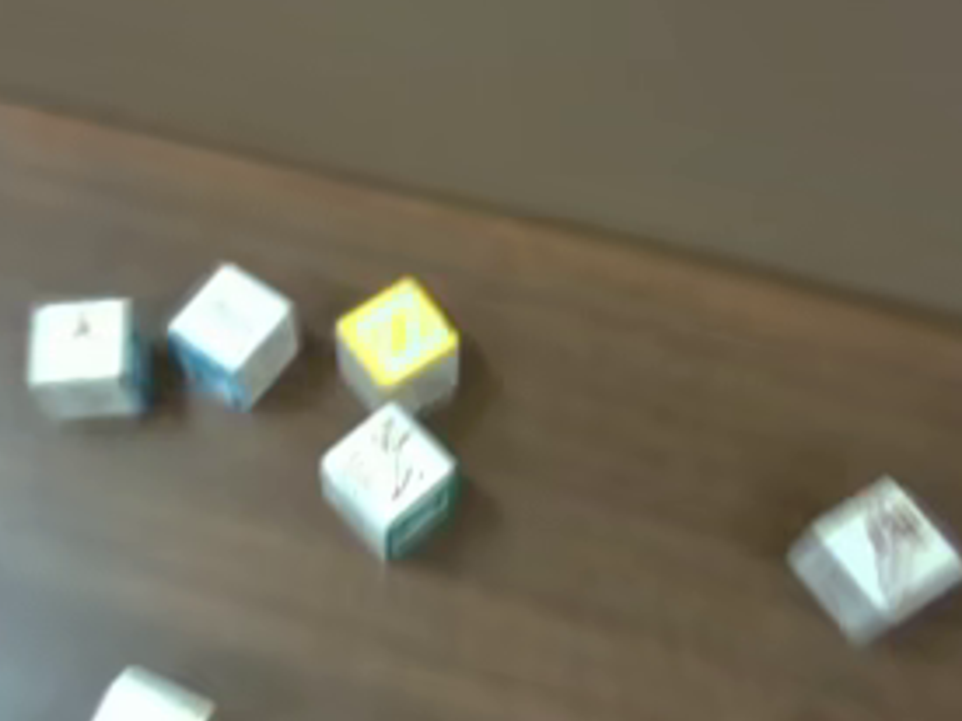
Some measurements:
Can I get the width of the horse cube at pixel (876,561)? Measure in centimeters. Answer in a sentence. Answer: A grasp on the horse cube at pixel (876,561) requires a jaw opening of about 3.8 centimeters.
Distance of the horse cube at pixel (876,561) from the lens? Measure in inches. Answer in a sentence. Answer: The camera is separated from the horse cube at pixel (876,561) by 12.9 inches.
